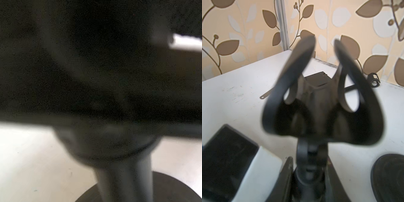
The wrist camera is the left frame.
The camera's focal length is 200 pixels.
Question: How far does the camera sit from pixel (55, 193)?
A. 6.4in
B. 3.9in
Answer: A. 6.4in

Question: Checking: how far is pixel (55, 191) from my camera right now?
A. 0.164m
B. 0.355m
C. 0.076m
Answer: A. 0.164m

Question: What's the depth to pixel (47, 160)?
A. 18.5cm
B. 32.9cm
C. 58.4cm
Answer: A. 18.5cm

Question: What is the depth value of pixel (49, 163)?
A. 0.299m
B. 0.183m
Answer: B. 0.183m

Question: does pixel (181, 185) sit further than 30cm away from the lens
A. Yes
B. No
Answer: B. No

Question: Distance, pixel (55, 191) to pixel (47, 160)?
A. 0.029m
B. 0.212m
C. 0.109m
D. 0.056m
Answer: A. 0.029m

